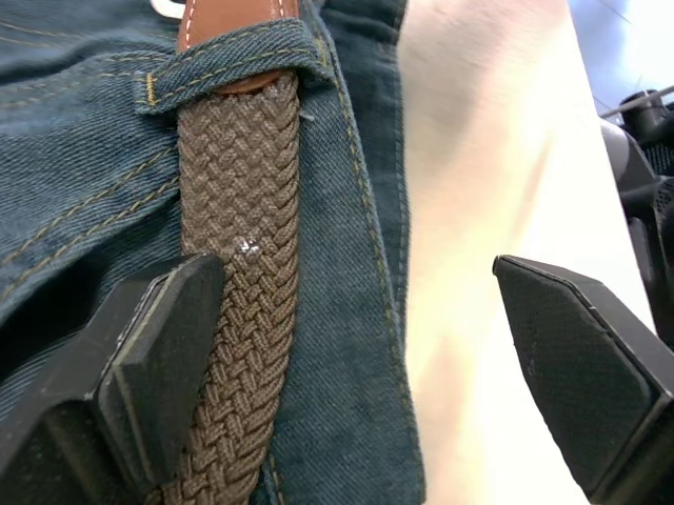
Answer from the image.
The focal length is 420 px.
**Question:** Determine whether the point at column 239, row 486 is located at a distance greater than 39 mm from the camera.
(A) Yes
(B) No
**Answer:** A

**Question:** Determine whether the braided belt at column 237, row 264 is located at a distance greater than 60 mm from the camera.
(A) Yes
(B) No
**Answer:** A

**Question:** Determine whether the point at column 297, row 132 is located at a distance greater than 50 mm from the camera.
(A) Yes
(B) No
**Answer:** A

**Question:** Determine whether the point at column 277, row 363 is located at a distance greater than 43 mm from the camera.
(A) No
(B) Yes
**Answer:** B

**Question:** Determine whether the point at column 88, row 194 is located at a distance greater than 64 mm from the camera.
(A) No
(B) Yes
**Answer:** B

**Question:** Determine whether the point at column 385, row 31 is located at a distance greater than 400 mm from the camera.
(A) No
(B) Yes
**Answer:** A

